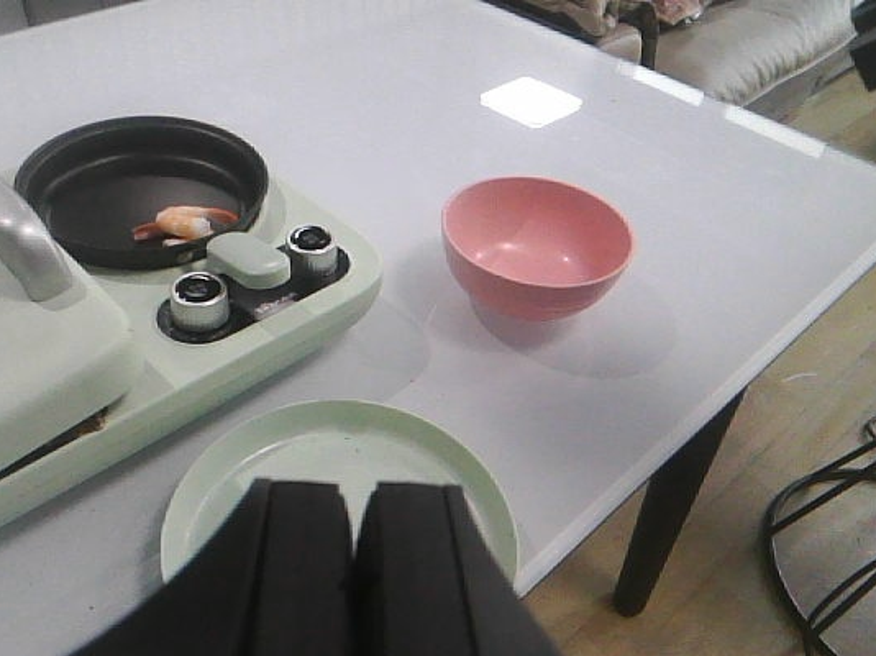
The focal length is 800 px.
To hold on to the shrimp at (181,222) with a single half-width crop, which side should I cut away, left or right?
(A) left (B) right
(B)
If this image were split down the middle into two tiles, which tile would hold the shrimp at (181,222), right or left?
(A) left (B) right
(A)
